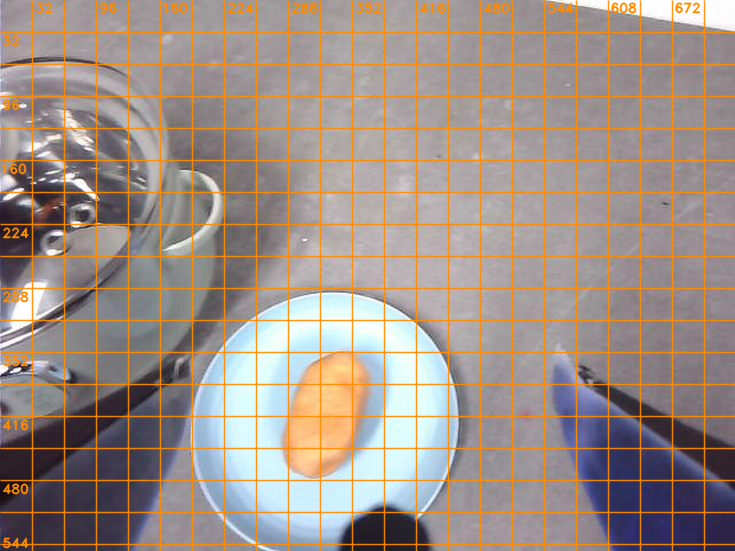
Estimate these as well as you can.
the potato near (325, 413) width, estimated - 5.0 cm
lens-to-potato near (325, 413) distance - 35.6 cm
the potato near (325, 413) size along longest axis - 8.9 cm
